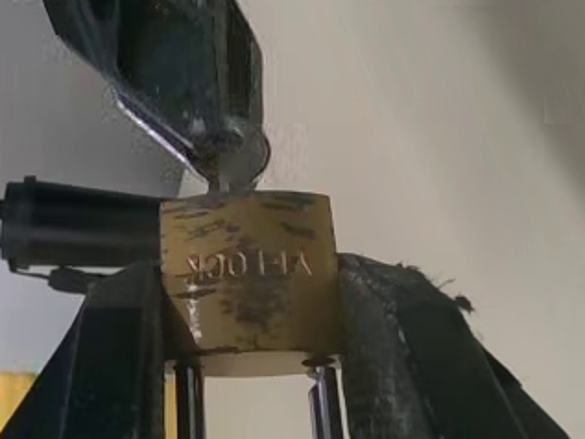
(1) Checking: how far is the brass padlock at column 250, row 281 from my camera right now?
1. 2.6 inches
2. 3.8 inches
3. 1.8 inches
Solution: 2. 3.8 inches
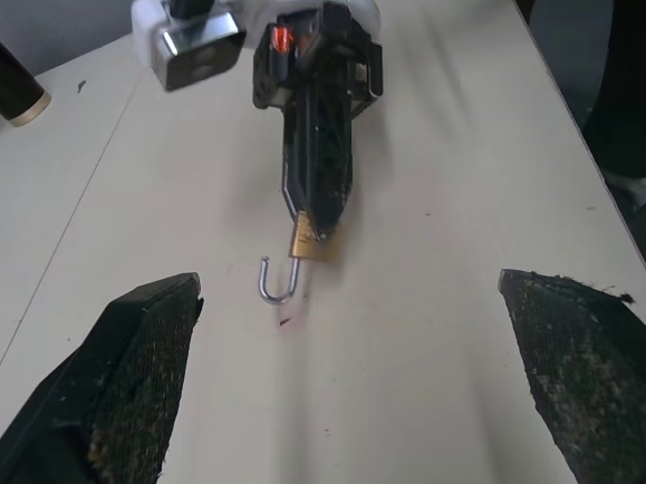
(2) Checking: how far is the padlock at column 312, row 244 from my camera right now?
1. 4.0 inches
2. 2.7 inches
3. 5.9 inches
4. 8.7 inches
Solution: 4. 8.7 inches
